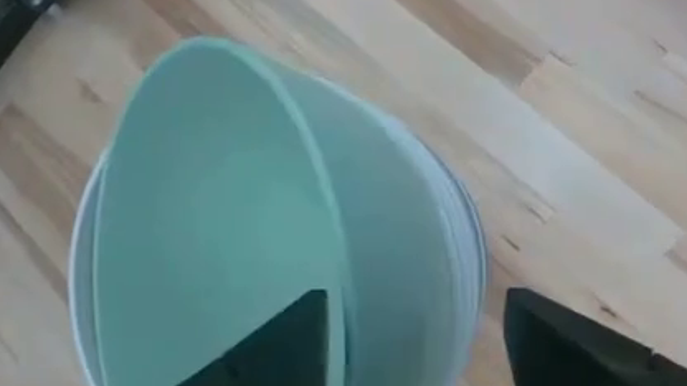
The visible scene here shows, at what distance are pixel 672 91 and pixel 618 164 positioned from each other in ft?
0.198

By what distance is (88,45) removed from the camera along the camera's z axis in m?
0.483

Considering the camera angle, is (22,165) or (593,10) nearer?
(593,10)

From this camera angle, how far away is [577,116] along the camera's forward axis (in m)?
0.370

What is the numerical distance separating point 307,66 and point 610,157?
0.762 feet

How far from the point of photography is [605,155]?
0.362 m

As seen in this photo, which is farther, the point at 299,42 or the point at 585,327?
the point at 299,42

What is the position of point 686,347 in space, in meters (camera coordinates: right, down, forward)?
(0.223, 0.100, 0.335)

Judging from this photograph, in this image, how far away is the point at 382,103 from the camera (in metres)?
0.408

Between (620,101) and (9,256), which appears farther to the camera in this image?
(9,256)

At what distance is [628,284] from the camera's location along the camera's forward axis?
0.348m

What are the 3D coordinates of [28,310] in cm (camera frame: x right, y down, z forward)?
(-27.3, 10.3, 46.8)

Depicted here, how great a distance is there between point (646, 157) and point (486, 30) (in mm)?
143

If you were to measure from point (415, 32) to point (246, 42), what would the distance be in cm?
13.7

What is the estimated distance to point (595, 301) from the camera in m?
0.352

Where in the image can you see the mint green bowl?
(268,253)

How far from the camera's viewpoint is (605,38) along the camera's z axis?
1.216 ft

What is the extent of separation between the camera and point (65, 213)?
469mm
